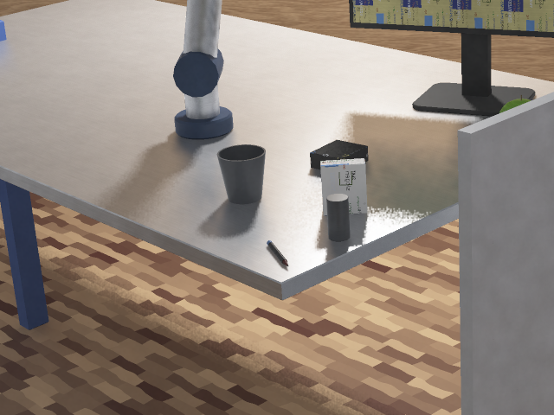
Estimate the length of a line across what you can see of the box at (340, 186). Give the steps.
Real size ≈ 7.0 cm
Edges: (322, 188), (365, 185)
Apparent size = √((365 - 322)² + (188 - 185)²) = 43 px
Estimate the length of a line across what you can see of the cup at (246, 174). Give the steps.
Real size ≈ 7.0 cm
Edges: (222, 174), (263, 174)
Apparent size = 263 - 222 = 41 px
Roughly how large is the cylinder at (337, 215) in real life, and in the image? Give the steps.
Real size ≈ 7.3 cm
Edges: (337, 193), (339, 240)
Apparent size = √((339 - 337)² + (240 - 193)²) = 47 px
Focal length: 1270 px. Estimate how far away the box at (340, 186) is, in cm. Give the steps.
Distance from the camera = focal length × real size / apparent size = 1270 × 7.0 / 43 = 206.7 cm
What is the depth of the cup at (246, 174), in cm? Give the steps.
Distance from the camera = focal length × real size / apparent size = 1270 × 7.0 / 41 = 216.8 cm
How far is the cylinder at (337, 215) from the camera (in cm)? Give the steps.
Distance from the camera = focal length × real size / apparent size = 1270 × 7.3 / 47 = 197.3 cm
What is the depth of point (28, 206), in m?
3.50
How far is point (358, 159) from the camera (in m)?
2.06
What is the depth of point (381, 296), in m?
3.65
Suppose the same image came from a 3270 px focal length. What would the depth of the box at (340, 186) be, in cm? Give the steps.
Distance from the camera = focal length × real size / apparent size = 3270 × 7.0 / 43 = 532.3 cm
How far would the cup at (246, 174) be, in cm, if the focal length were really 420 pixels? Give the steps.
Distance from the camera = focal length × real size / apparent size = 420 × 7.0 / 41 = 71.7 cm
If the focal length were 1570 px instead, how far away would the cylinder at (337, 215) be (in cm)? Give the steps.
Distance from the camera = focal length × real size / apparent size = 1570 × 7.3 / 47 = 243.9 cm
